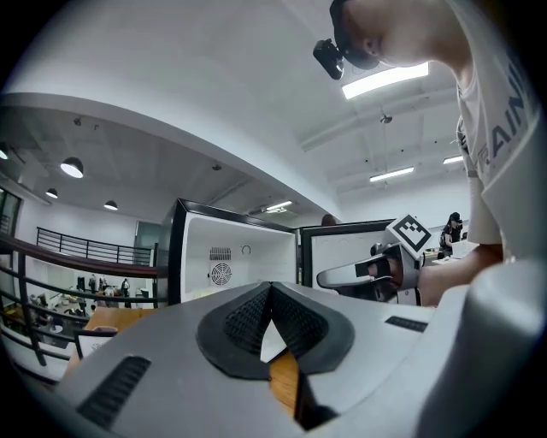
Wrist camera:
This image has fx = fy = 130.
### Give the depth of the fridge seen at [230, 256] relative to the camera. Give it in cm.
48.5 cm

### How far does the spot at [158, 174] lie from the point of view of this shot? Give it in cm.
252.6 cm

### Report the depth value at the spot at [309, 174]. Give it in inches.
113.6 in

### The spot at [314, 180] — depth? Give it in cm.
302.5 cm

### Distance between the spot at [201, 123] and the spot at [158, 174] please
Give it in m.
2.580 m

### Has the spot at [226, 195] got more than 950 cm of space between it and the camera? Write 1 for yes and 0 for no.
0

